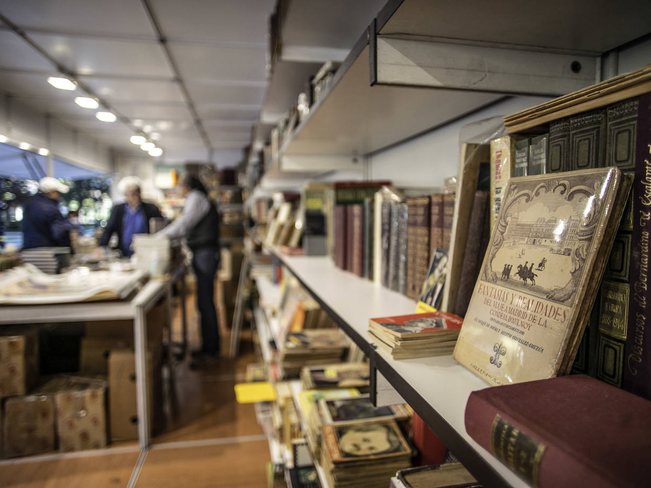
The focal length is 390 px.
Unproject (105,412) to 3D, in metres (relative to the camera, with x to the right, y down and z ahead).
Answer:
(-1.20, 0.92, 2.13)

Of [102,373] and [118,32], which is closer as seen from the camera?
[102,373]

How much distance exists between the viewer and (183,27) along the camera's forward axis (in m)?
2.69

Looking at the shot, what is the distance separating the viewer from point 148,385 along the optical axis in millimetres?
2103

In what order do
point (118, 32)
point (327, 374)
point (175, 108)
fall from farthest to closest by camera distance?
point (175, 108) → point (118, 32) → point (327, 374)

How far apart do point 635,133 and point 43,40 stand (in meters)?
3.73

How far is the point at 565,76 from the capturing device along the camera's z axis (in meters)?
0.70

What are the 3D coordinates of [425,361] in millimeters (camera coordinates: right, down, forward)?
(154, 181, 595)

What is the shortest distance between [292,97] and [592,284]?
2.13 metres

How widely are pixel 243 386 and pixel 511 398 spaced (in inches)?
80.6

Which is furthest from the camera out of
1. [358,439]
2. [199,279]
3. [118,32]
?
[199,279]

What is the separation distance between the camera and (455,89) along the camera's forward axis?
67 cm

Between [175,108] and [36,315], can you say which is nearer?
[36,315]

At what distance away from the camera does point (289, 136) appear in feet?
5.82

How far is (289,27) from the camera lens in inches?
51.6

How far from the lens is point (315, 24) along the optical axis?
128cm

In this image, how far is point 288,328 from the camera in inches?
69.5

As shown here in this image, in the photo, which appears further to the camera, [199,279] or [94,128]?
[94,128]

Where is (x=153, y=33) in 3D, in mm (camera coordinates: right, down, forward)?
(-1220, -1494, 2768)

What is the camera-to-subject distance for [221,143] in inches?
289

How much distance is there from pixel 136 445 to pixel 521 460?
2.40 metres

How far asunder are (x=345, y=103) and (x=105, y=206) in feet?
27.7

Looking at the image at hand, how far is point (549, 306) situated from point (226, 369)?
10.7ft
